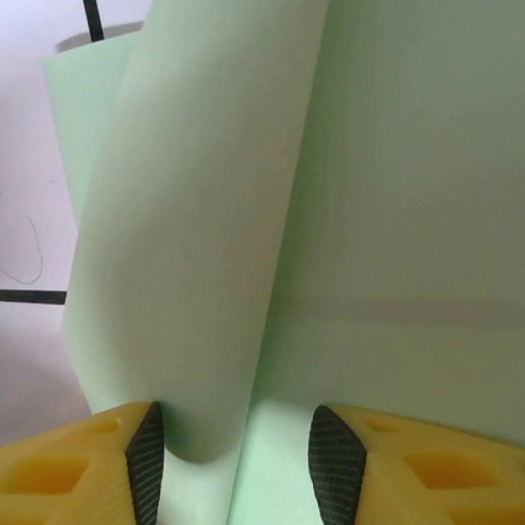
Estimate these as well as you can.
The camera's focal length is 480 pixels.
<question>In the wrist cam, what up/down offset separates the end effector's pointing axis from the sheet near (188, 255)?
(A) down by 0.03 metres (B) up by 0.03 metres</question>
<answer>B</answer>
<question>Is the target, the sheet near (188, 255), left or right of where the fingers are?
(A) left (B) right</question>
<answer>A</answer>
